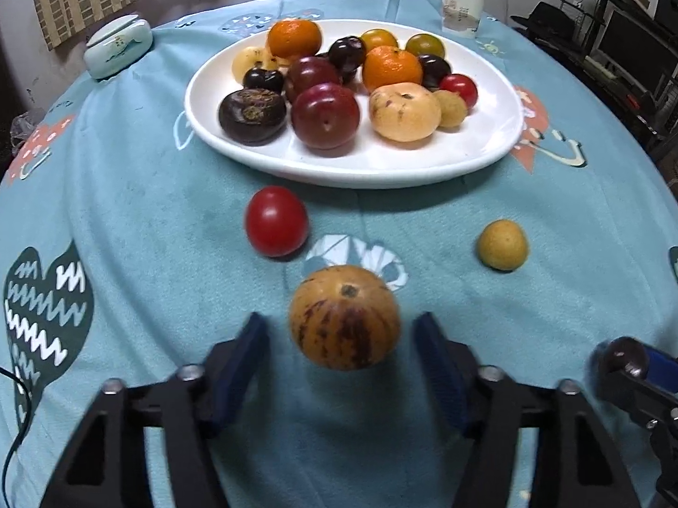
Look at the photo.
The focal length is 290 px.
**Suppose the left side of the image were blacked out. Would the small yellow fruit at (503, 247) be hidden?**
no

**Which way does the paper cup travel if it's shoved outward, away from the photo's middle, right or left?**
right

**Would a camera move just long enough to touch the paper cup be too short to touch the small yellow fruit at (503, 247)?**
no

**To pass between the small yellow fruit at (503, 247) and the red tomato at (276, 220) without going around either, which side of the red tomato at (276, 220) should the fingers skim past, left or right?**
right

**Would a gripper starting at the left edge of the image have more or less risk of hitting the paper cup than one at the right edge?**
less

**Flicking between left and right images of a stereo camera here, which would appear to jump more: the small yellow fruit at (503, 247) or the paper cup?**
the small yellow fruit

